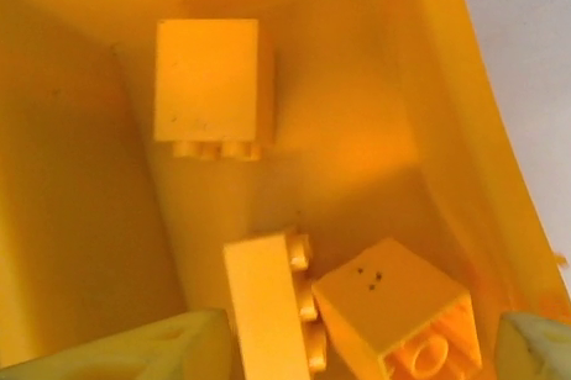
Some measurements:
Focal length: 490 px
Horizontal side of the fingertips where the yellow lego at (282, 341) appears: left
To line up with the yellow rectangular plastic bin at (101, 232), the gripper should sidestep left.
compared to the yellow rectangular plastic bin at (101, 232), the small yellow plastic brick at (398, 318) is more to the right in this shot.
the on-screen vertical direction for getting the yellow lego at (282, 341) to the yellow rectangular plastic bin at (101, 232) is up
